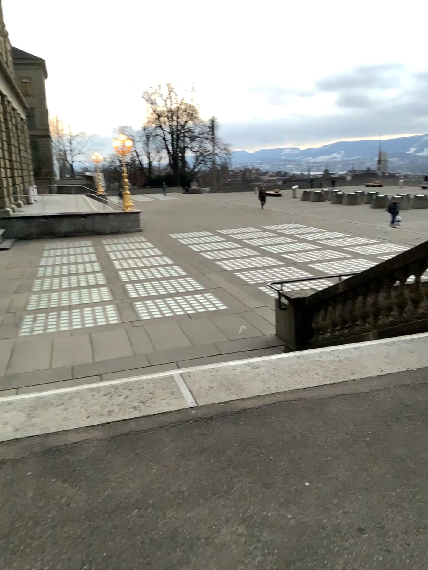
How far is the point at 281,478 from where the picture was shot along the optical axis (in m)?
2.37

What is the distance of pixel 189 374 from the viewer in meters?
3.67

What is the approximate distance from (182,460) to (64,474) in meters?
0.62

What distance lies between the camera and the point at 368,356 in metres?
3.84

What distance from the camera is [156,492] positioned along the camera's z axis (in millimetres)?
2295

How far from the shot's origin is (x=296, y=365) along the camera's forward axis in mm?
3729

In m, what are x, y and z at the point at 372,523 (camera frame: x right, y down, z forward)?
(0.69, 1.07, 2.06)

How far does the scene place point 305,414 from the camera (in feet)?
9.74

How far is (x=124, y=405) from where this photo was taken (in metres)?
3.17

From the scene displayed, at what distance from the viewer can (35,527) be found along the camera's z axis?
209 cm

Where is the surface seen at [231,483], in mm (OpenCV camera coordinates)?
(93, 1014, 2344)

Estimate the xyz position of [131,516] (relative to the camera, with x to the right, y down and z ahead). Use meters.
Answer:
(-0.37, 1.07, 2.13)

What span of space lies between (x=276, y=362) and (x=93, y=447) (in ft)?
5.35

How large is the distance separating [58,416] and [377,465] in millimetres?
1940

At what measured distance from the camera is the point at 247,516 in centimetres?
212

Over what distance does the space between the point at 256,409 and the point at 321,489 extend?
816 mm
